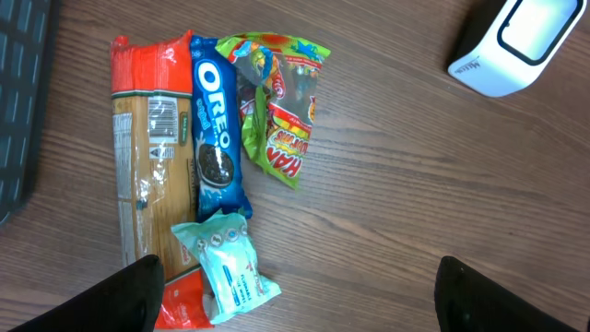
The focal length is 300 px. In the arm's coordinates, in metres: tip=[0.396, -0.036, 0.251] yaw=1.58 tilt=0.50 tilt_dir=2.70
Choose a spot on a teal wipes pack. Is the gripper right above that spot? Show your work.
Teal wipes pack: pixel (216, 239)
Where the gripper would land: (244, 194)
Error right in the picture ≈ -0.029 m
Error up in the picture ≈ -0.041 m
Picture right, in the arm's axes = (cos(yaw), sin(yaw)) = (cos(1.58), sin(1.58)) = (-0.009, 1.000)
Picture up, in the arm's axes = (-sin(yaw), cos(yaw)) = (-1.000, -0.009)
Move = error right · picture right + error up · picture up = -0.029 · (-0.009, 1.000) + (-0.041) · (-1.000, -0.009) = (0.041, -0.029) m
New position = tip + move = (0.396, -0.036) + (0.041, -0.029) = (0.437, -0.065) m
Length of the move = √(0.041² + (-0.029)²) = 0.050 m
Lined up (within 0.02 m)? 0.050 ≥ 0.02, so no
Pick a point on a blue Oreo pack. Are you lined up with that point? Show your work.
Blue Oreo pack: pixel (216, 116)
Where the gripper would land: (244, 194)
Error right in the picture ≈ -0.031 m
Error up in the picture ≈ 0.081 m
Picture right, in the arm's axes = (cos(yaw), sin(yaw)) = (cos(1.58), sin(1.58)) = (-0.009, 1.000)
Picture up, in the arm's axes = (-sin(yaw), cos(yaw)) = (-1.000, -0.009)
Move = error right · picture right + error up · picture up = -0.031 · (-0.009, 1.000) + 0.081 · (-1.000, -0.009) = (-0.081, -0.032) m
New position = tip + move = (0.396, -0.036) + (-0.081, -0.032) = (0.315, -0.068) m
Length of the move = √((-0.081)² + (-0.032)²) = 0.087 m
Lined up (within 0.02 m)? 0.087 ≥ 0.02, so no
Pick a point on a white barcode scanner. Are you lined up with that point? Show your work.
White barcode scanner: pixel (519, 29)
Where the gripper would land: (244, 194)
Error right in the picture ≈ 0.302 m
Error up in the picture ≈ 0.190 m
Picture right, in the arm's axes = (cos(yaw), sin(yaw)) = (cos(1.58), sin(1.58)) = (-0.009, 1.000)
Picture up, in the arm's axes = (-sin(yaw), cos(yaw)) = (-1.000, -0.009)
Move = error right · picture right + error up · picture up = 0.302 · (-0.009, 1.000) + 0.190 · (-1.000, -0.009) = (-0.193, 0.300) m
New position = tip + move = (0.396, -0.036) + (-0.193, 0.300) = (0.203, 0.264) m
Length of the move = √((-0.193)² + 0.300²) = 0.357 m
Lined up (within 0.02 m)? 0.357 ≥ 0.02, so no
